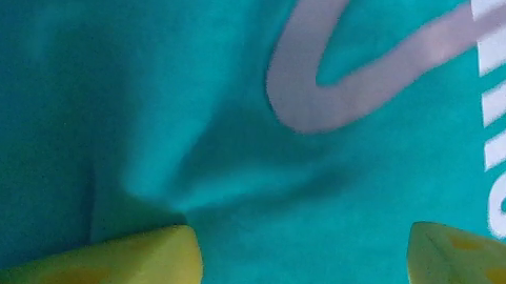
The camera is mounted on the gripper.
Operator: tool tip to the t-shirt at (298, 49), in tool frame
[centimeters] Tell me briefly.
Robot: That's 0.0 cm right, 3.9 cm up and 2.0 cm forward.
